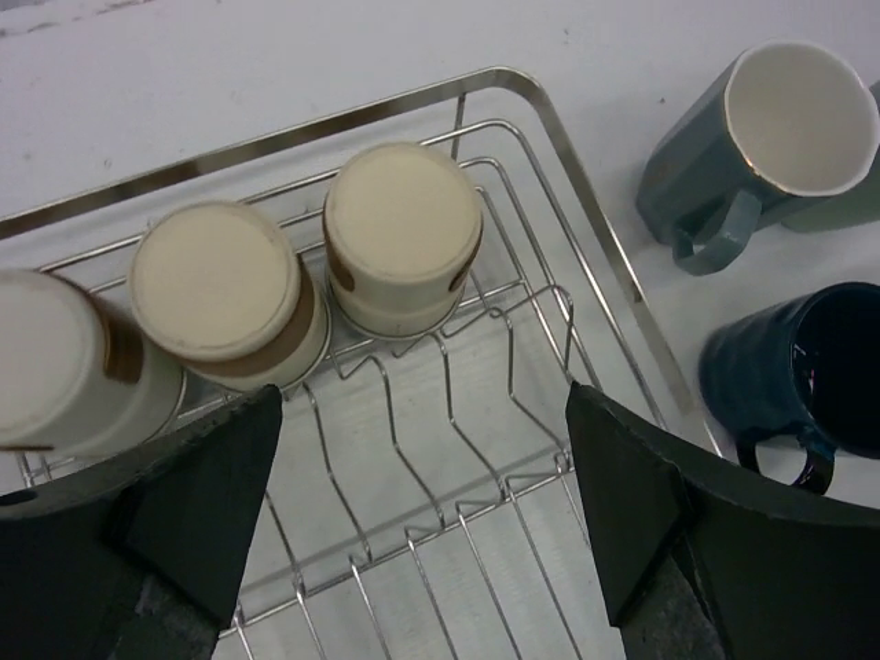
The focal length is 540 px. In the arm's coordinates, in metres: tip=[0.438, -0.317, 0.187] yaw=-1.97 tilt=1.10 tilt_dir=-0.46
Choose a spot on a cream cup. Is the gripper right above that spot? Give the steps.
Cream cup: pixel (224, 296)
Going straight down, the gripper lands at: (396, 448)
Offset right in the picture ≈ -0.069 m
Offset up in the picture ≈ 0.051 m
Picture right, in the arm's axes = (cos(yaw), sin(yaw)) = (cos(-1.97), sin(-1.97)) = (-0.389, -0.921)
Picture up, in the arm's axes = (-sin(yaw), cos(yaw)) = (0.921, -0.389)
Move = offset right × picture right + offset up × picture up = -0.069 × (-0.389, -0.921) + 0.051 × (0.921, -0.389) = (0.074, 0.044) m
Goal = tip + move = (0.438, -0.317) + (0.074, 0.044) = (0.512, -0.273) m
Length of the move = √(0.074² + 0.044²) = 0.086 m
Lined up (within 0.02 m)? 0.086 ≥ 0.02, so no
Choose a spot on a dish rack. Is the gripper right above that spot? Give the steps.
Dish rack: pixel (422, 446)
Going straight down, the gripper lands at: (396, 448)
Offset right in the picture ≈ 0.016 m
Offset up in the picture ≈ 0.001 m
Picture right, in the arm's axes = (cos(yaw), sin(yaw)) = (cos(-1.97), sin(-1.97)) = (-0.389, -0.921)
Picture up, in the arm's axes = (-sin(yaw), cos(yaw)) = (0.921, -0.389)
Move = offset right × picture right + offset up × picture up = 0.016 × (-0.389, -0.921) + 0.001 × (0.921, -0.389) = (-0.005, -0.015) m
Goal = tip + move = (0.438, -0.317) + (-0.005, -0.015) = (0.433, -0.332) m
Length of the move = √((-0.005)² + (-0.015)²) = 0.016 m
Lined up (within 0.02 m)? 0.016 < 0.02, so yes
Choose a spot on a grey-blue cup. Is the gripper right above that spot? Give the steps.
Grey-blue cup: pixel (780, 136)
Going straight down, the gripper lands at: (396, 448)
Offset right in the picture ≈ 0.192 m
Offset up in the picture ≈ 0.156 m
Picture right, in the arm's axes = (cos(yaw), sin(yaw)) = (cos(-1.97), sin(-1.97)) = (-0.389, -0.921)
Picture up, in the arm's axes = (-sin(yaw), cos(yaw)) = (0.921, -0.389)
Move = offset right × picture right + offset up × picture up = 0.192 × (-0.389, -0.921) + 0.156 × (0.921, -0.389) = (0.069, -0.238) m
Goal = tip + move = (0.438, -0.317) + (0.069, -0.238) = (0.507, -0.555) m
Length of the move = √(0.069² + (-0.238)²) = 0.248 m
Lined up (within 0.02 m)? 0.248 ≥ 0.02, so no
